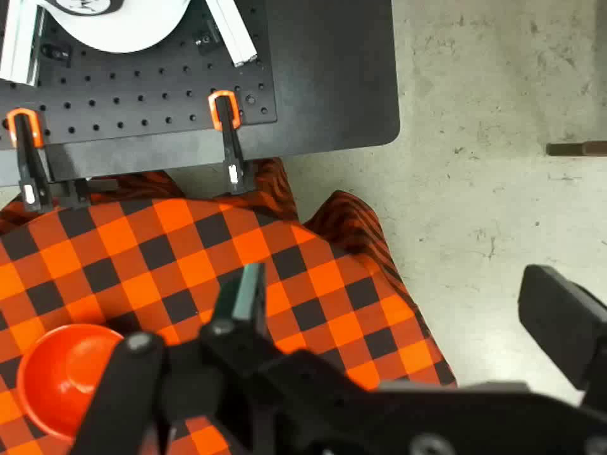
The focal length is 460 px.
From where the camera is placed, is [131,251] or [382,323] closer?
[131,251]

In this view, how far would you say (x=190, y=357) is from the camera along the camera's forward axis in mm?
112

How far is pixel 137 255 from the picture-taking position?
0.625 m

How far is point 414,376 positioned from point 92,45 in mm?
588

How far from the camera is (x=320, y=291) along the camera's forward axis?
2.133ft

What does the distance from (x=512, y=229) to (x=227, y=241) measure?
1.089 meters

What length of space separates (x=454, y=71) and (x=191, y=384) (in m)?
1.394

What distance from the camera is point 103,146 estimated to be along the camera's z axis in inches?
20.07

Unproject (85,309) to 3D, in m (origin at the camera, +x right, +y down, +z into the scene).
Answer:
(-0.296, 0.112, 0.632)

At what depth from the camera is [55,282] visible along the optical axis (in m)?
0.624

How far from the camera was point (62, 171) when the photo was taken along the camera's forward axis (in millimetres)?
512

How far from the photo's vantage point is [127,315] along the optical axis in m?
0.637

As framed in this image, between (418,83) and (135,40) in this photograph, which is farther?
(418,83)

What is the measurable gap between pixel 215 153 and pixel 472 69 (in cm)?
107.0

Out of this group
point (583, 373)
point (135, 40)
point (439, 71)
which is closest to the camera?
point (583, 373)

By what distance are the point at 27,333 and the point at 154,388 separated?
0.650m

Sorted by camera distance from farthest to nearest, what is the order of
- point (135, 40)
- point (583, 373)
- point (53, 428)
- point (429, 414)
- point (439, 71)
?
point (439, 71) > point (53, 428) > point (135, 40) > point (583, 373) > point (429, 414)

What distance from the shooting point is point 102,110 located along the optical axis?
0.497 meters

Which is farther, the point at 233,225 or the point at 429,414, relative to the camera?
the point at 233,225

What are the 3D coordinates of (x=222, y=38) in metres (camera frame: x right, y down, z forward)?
(-0.086, -0.199, 0.490)

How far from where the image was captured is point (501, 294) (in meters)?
1.455

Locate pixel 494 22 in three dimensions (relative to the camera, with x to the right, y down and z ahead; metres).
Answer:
(0.540, -0.581, 1.315)

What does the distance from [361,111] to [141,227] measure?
32.5 cm
